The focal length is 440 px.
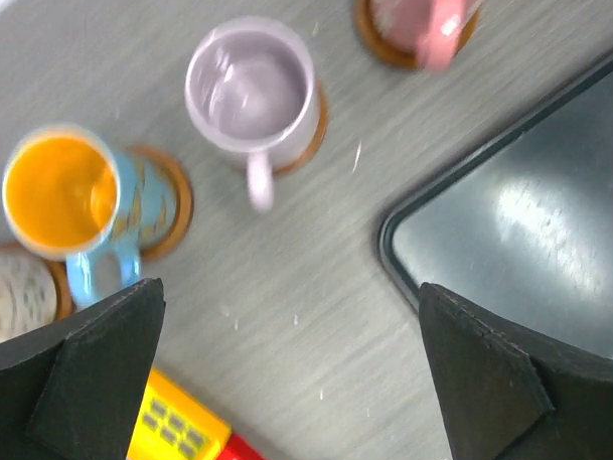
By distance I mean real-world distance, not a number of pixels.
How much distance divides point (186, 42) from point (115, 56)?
71 mm

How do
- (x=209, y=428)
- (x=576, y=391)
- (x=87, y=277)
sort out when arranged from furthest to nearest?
(x=209, y=428) → (x=87, y=277) → (x=576, y=391)

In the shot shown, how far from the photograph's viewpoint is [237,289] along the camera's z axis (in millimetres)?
407

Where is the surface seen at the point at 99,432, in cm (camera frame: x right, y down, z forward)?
(-4.8, 4.7, 9.8)

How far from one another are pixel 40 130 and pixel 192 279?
0.209 metres

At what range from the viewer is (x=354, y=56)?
401 mm

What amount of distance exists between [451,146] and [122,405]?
1.174ft

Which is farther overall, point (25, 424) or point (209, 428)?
point (209, 428)

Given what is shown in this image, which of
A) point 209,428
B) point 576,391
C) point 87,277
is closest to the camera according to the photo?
point 576,391

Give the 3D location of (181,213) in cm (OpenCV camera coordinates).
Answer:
(-11.5, -1.5, 39.7)

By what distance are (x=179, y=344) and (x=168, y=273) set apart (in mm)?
69

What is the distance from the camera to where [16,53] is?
416 millimetres

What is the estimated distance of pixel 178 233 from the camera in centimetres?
39.7

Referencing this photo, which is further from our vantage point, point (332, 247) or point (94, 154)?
point (332, 247)

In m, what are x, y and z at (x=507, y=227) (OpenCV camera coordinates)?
(0.181, -0.002, 0.394)

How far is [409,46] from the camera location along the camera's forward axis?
1.218 ft

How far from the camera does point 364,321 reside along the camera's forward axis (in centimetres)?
40.1

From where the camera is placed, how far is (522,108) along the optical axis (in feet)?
1.292

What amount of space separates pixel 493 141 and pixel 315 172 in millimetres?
157

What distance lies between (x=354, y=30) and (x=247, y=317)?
283mm

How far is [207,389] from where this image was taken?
0.408 metres

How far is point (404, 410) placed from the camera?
399mm

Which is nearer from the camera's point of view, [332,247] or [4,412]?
[4,412]
